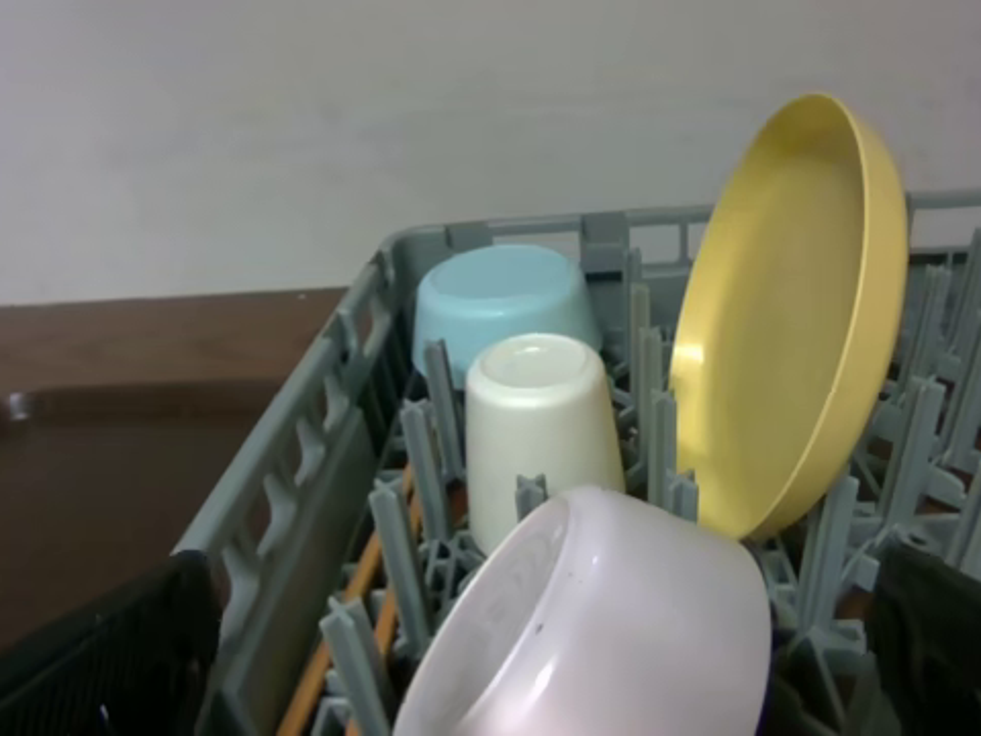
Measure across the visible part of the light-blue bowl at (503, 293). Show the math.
Physical span ≈ 9.9 cm
Edges: (416, 333), (585, 285)
Span in the image = √((585 - 416)² + (333 - 285)²) = 176 px
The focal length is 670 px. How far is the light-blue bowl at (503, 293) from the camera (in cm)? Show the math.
Distance = focal length × physical span / span in the image = 670 × 9.9 / 176 = 37.7 cm
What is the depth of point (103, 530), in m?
0.369
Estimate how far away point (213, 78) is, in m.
0.554
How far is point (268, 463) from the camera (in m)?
0.255
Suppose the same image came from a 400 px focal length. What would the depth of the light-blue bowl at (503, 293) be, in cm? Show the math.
Distance = focal length × physical span / span in the image = 400 × 9.9 / 176 = 22.5 cm
